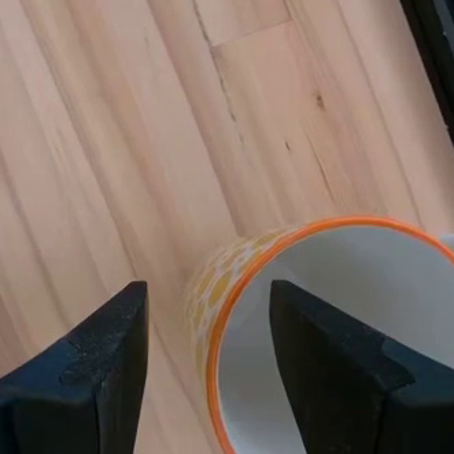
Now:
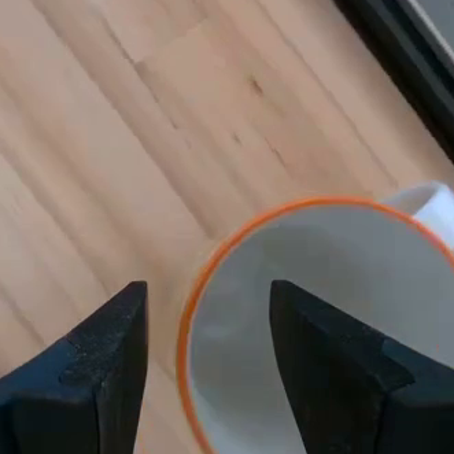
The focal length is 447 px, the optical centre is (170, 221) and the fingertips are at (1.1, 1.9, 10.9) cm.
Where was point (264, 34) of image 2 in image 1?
[340, 51]
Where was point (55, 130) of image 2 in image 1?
[120, 93]
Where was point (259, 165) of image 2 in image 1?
[302, 176]
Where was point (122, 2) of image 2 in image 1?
out of view
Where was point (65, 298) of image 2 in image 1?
[90, 266]
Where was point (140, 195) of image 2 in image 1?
[184, 177]
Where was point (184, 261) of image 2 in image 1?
[207, 252]
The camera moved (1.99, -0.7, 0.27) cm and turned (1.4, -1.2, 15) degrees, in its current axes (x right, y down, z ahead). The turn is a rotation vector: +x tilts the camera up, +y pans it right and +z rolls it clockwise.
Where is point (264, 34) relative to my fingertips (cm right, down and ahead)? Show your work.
Match in image 1: (340, 51)
Lens distortion: small
Without the rotation = (340, 51) rotated by (-1.4, 1.2, -15) degrees = (301, 23)
Parallax in x = 301 - 264 = 37 px
Pixels from centre = 301 - 170 = 131 px
Depth = (focal length * move right - pixels from centre * move ahead) / parallax = (447 * 1.99 - 131 * 0.27) / 37 = (889.53 - 35.37) / 37 = 854.16 / 37 = 23.1 cm
Right of the camera = (x - centre x) * depth / focal length = (264 - 170) * 23.1 / 447 = 4.9 cm
Down from the camera = (y - centre y) * depth / focal length = (34 - 221) * 23.1 / 447 = -9.7 cm
From the fingertips = (right, down, depth) - fingertips = (4.9, -9.7, 23.1) - (1.1, 1.9, 10.9) = (3.8, -11.6, 12.2) cm
If I closed now, would that point be between the fingertips? no
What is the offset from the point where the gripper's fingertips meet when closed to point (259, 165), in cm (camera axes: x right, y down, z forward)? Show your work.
Match in image 1: (302, 176)
Lens distortion: small
Without the rotation = (302, 176) rotated by (-1.4, 1.2, -15) degrees = (297, 153)
Parallax in x = 297 - 259 = 38 px
Pixels from centre = 297 - 170 = 127 px
Depth = (focal length * move right - pixels from centre * move ahead) / parallax = (447 * 1.99 - 127 * 0.27) / 38 = (889.53 - 34.29) / 38 = 855.24 / 38 = 22.5 cm
Right of the camera = (x - centre x) * depth / focal length = (259 - 170) * 22.5 / 447 = 4.5 cm
Down from the camera = (y - centre y) * depth / focal length = (165 - 221) * 22.5 / 447 = -2.8 cm
From the fingertips = (right, down, depth) - fingertips = (4.5, -2.8, 22.5) - (1.1, 1.9, 10.9) = (3.4, -4.7, 11.6) cm
If I closed now, would that point be between the fingertips? no
